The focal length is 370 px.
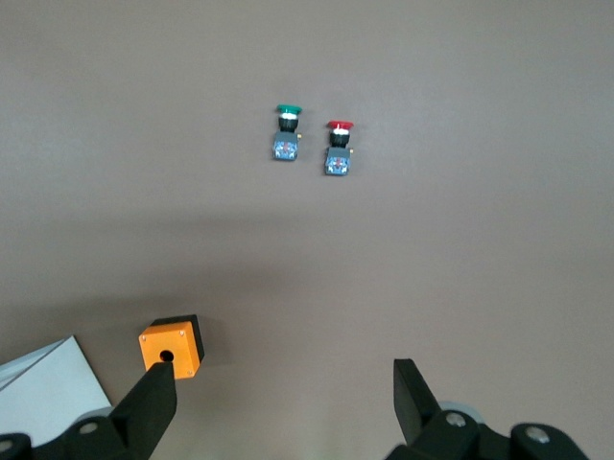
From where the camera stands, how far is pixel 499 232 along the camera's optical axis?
60.3 cm

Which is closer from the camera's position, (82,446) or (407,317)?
(82,446)

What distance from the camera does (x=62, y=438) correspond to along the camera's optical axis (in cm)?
10.1

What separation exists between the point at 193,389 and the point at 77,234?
0.325m

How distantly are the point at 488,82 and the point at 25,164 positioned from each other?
28.57 inches

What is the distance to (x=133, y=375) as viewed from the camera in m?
0.636

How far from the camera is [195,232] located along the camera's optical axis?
59.5 cm

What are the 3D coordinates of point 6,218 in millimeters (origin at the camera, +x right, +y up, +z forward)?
(-483, 20, 586)

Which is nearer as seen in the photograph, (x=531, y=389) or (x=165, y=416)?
(x=165, y=416)

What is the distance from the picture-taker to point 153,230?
1.948ft

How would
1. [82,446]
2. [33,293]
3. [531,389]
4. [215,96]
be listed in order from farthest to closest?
[531,389], [33,293], [215,96], [82,446]

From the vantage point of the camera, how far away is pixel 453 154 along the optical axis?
1.902 ft

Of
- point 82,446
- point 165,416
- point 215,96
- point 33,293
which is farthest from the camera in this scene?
point 33,293

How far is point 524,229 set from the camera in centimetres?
60.3

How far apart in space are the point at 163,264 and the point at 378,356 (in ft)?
1.290

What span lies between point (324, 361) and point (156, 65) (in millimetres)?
544

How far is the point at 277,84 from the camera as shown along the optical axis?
0.557m

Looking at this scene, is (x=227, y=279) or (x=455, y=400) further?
(x=455, y=400)

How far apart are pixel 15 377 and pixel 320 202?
485 mm

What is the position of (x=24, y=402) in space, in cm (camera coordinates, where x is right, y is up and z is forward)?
(-37.6, -22.7, 48.6)

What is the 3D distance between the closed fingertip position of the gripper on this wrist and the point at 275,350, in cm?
49.3

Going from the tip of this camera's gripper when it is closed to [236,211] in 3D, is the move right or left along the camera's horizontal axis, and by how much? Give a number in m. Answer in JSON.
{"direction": "left", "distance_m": 0.105}

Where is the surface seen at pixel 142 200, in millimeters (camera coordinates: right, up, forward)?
(-264, 49, 585)

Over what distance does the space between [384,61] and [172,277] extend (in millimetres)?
475

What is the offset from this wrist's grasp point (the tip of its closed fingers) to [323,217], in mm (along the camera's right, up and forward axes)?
(34, 83, 430)

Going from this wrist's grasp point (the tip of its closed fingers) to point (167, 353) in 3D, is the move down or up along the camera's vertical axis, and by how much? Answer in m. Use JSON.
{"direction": "down", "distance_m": 0.130}

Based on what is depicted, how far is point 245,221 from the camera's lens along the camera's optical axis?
59.3 centimetres
